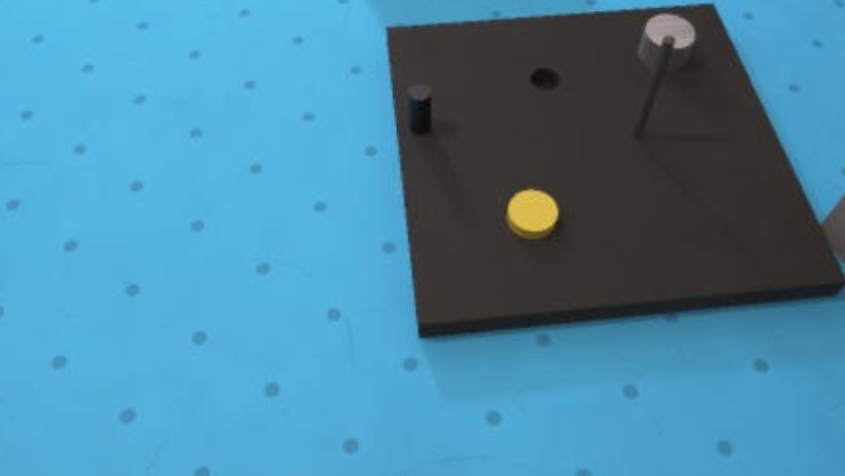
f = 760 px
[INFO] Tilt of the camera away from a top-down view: 32°
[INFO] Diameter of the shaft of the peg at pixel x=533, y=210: 2 cm
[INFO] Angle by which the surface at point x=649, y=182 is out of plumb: 90°
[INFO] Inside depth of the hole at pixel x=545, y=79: 1 cm
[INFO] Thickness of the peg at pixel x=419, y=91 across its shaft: 1 cm
